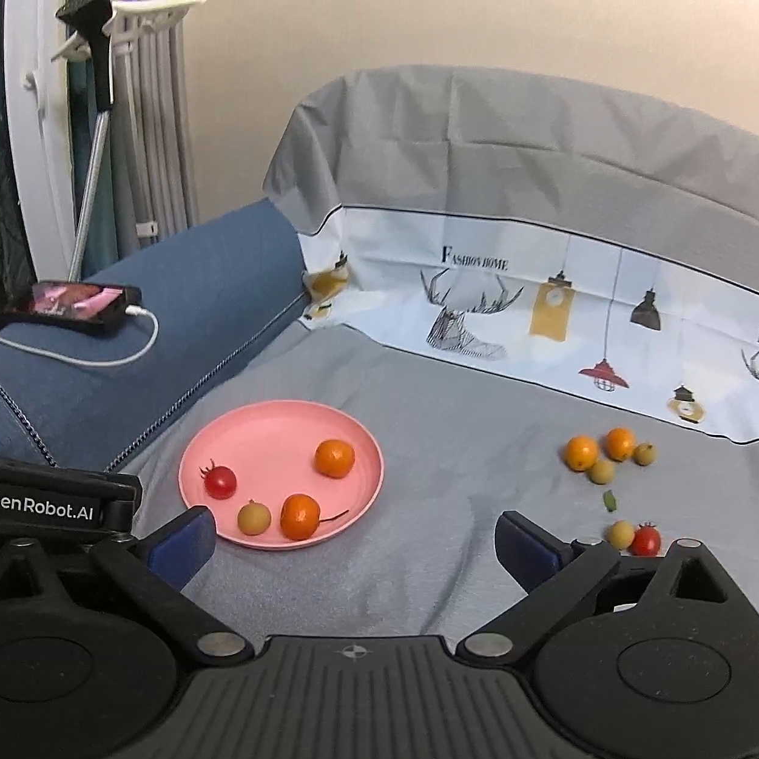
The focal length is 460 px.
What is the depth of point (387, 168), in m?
0.681
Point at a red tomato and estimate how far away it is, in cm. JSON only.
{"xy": [645, 543], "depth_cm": 35.2}
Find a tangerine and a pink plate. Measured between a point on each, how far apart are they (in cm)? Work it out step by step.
Tangerine: pixel (335, 455), depth ≈ 43.4 cm
Pink plate: pixel (267, 441), depth ≈ 47.8 cm
Gap in the image plane ≈ 7.5 cm
Depth gap = 47.8 - 43.4 = 4.4 cm
Straight-line distance = sqrt(gap in the image plane^2 + depth gap^2) = sqrt(7.5^2 + 4.4^2) = 8.7 cm
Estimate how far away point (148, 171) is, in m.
0.871
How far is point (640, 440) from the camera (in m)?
0.493
